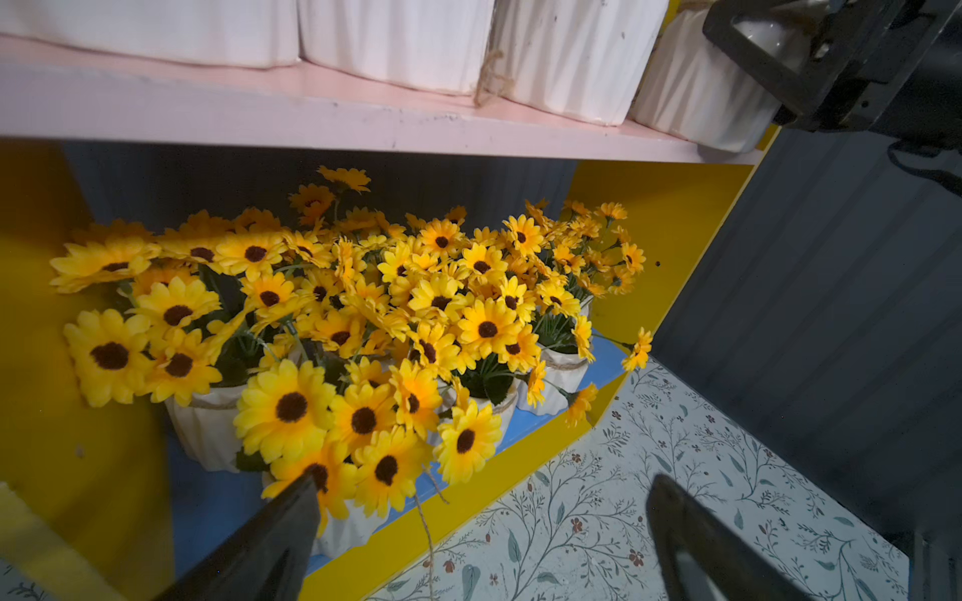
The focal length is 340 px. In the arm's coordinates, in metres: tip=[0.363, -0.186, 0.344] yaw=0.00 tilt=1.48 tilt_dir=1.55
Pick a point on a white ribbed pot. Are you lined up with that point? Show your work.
White ribbed pot: pixel (212, 32)
Where the gripper would land if lowered vertically: below the picture
Offset right in the picture ≈ -0.087 m
Offset up in the picture ≈ 0.053 m
Picture right, in the arm's axes = (cos(yaw), sin(yaw)) = (cos(0.00), sin(0.00)) = (1.000, 0.000)
Picture up, in the arm's axes = (-sin(yaw), cos(yaw)) = (0.000, 1.000)
Move = offset right × picture right + offset up × picture up = -0.087 × (1.000, 0.000) + 0.053 × (0.000, 1.000) = (-0.087, 0.053) m
New position = tip + move = (0.363, -0.186) + (-0.087, 0.053) = (0.276, -0.133) m
Length of the move = √((-0.087)² + 0.053²) = 0.102 m
Lined up (within 0.02 m)? 0.102 ≥ 0.02, so no
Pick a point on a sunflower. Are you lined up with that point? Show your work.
Sunflower: pixel (105, 341)
Where the gripper would land if lowered vertically: below the picture
Offset right in the picture ≈ -0.158 m
Offset up in the picture ≈ 0.060 m
Picture right, in the arm's axes = (cos(yaw), sin(yaw)) = (cos(0.00), sin(0.00)) = (1.000, 0.000)
Picture up, in the arm's axes = (-sin(yaw), cos(yaw)) = (0.000, 1.000)
Move = offset right × picture right + offset up × picture up = -0.158 × (1.000, 0.000) + 0.060 × (0.000, 1.000) = (-0.158, 0.060) m
New position = tip + move = (0.363, -0.186) + (-0.158, 0.060) = (0.205, -0.126) m
Length of the move = √((-0.158)² + 0.060²) = 0.169 m
Lined up (within 0.02 m)? 0.169 ≥ 0.02, so no
